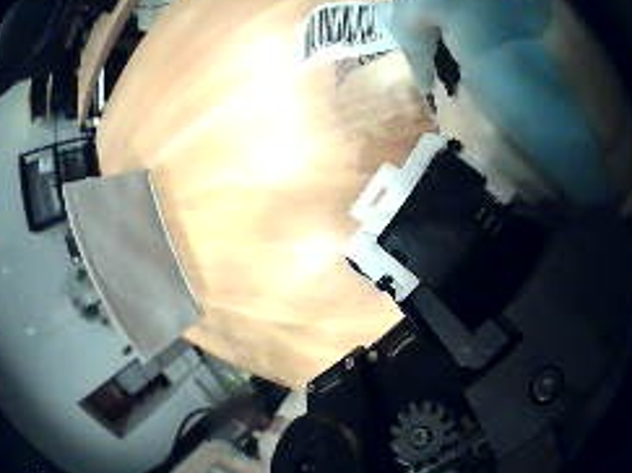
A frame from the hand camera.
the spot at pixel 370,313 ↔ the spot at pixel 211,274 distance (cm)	24.0
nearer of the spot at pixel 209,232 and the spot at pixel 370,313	spot at pixel 370,313
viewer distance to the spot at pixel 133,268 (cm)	23.3
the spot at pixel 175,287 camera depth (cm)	30.2
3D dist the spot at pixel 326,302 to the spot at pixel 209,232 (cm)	18.2
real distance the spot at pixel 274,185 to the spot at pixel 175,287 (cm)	28.9
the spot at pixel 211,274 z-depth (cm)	28.4
